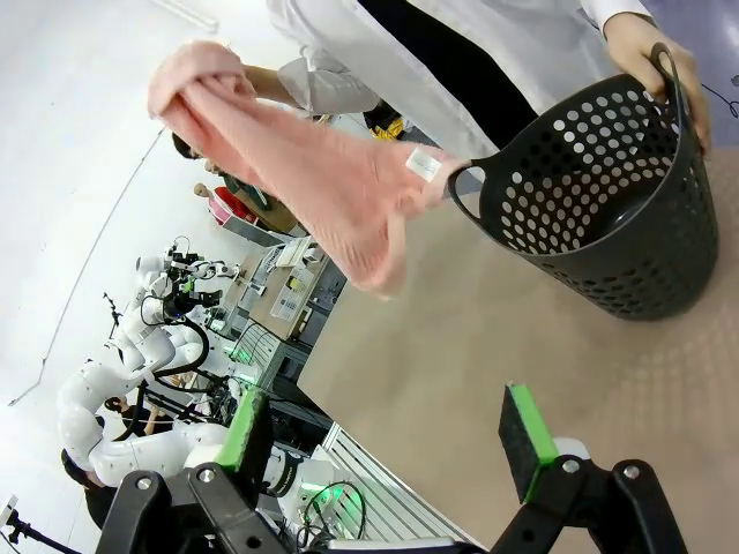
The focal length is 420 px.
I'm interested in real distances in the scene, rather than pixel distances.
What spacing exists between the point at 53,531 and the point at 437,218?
5.09m

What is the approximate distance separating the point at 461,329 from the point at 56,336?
4.13m

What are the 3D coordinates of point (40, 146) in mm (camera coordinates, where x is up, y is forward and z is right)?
(1354, 3002, -3223)

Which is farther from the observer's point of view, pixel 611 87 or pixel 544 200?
pixel 544 200

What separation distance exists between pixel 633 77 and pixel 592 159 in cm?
13.4

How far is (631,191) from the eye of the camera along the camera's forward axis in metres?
0.48

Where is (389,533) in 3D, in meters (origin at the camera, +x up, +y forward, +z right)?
(-0.526, 0.771, 0.040)

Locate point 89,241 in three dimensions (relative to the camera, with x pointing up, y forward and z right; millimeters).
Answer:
(409, 3357, -2694)

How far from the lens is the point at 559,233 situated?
0.50m

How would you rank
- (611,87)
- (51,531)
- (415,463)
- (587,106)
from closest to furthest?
(611,87), (587,106), (415,463), (51,531)

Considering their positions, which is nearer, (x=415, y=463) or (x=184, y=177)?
(x=415, y=463)

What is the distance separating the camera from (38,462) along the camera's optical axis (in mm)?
3067

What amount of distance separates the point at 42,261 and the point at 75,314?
2.071 feet

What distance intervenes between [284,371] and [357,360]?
126.3 centimetres

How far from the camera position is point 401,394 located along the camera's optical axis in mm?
768

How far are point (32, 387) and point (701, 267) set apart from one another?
477.3 centimetres

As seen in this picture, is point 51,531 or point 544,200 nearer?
point 544,200

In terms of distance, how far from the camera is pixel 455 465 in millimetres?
567

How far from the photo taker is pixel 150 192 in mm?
3586

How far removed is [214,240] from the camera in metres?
3.92

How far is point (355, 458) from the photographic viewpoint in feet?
3.36

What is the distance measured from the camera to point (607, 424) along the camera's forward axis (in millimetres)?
404

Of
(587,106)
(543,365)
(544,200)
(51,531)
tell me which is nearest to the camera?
(587,106)
